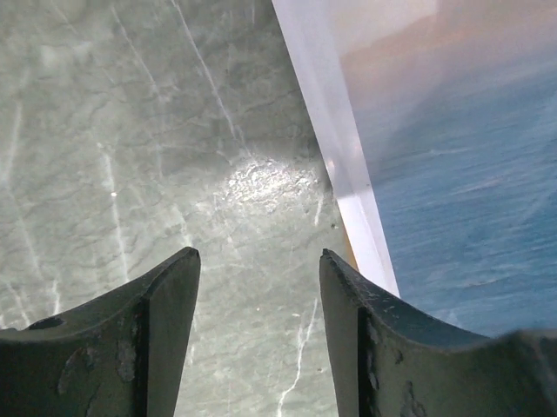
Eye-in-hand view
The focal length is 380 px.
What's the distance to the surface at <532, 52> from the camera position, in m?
0.137 meters

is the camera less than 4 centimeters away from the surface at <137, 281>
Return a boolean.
false

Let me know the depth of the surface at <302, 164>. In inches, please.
6.6 inches

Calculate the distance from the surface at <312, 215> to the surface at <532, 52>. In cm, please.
10.6 centimeters

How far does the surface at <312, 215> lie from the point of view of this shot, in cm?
18.0 centimeters

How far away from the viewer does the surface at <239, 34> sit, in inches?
5.5 inches

